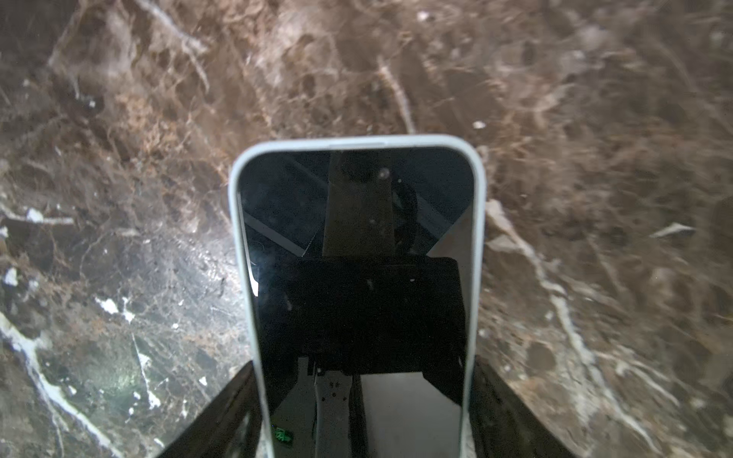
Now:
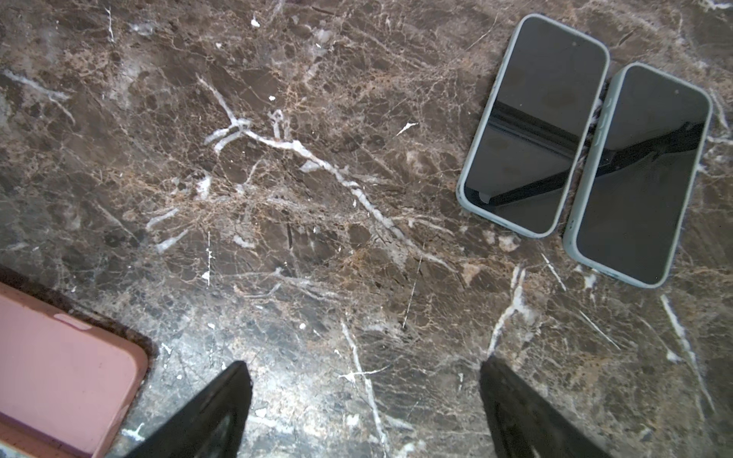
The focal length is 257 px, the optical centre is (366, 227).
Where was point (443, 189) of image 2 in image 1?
[691, 338]
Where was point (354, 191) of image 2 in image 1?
[555, 299]
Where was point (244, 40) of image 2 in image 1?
[463, 17]
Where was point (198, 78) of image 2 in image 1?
[380, 65]
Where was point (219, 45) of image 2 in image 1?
[423, 16]
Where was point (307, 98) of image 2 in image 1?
[532, 140]
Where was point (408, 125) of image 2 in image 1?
[676, 226]
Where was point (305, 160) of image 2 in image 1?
[498, 234]
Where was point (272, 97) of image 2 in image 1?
[479, 124]
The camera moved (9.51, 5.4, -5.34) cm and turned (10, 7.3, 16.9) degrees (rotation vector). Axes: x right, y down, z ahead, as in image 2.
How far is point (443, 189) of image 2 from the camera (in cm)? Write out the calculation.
Match in image 1: (691, 338)
Lens distortion: small
Without the rotation = (691, 338) rotated by (-10, -7.3, -16.9) degrees = (653, 284)
Parallax in x = 653 − 443 = 210 px
Pixels from centre = 653 − 366 = 287 px
Depth = (focal length × move right − pixels from centre × move ahead) ÷ parallax = (257 × 9.51 − 287 × (-5.34)) ÷ 210 = (2444.07 − (-1532.58)) ÷ 210 = 3976.65 ÷ 210 = 18.9 cm
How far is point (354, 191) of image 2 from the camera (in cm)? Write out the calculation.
Match in image 1: (555, 299)
Lens distortion: small
Without the rotation = (555, 299) rotated by (-10, -7.3, -16.9) degrees = (534, 288)
Parallax in x = 534 − 354 = 180 px
Pixels from centre = 534 − 366 = 168 px
Depth = (focal length × move right − pixels from centre × move ahead) ÷ parallax = (257 × 9.51 − 168 × (-5.34)) ÷ 180 = (2444.07 − (-897.12)) ÷ 180 = 3341.19 ÷ 180 = 18.6 cm
